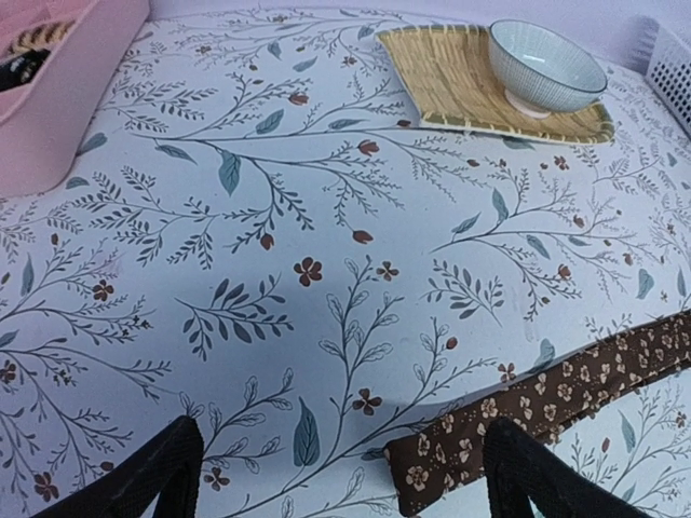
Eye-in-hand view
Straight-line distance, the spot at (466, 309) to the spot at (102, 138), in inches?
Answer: Approximately 11.7 in.
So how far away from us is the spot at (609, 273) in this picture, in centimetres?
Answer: Approximately 22.8 cm.
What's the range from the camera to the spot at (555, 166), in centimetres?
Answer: Its depth is about 27.1 cm.
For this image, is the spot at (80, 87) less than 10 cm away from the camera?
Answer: Nope.
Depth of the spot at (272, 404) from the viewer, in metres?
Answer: Depth: 0.174 m.
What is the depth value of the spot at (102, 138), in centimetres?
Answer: Estimated at 24.5 cm.
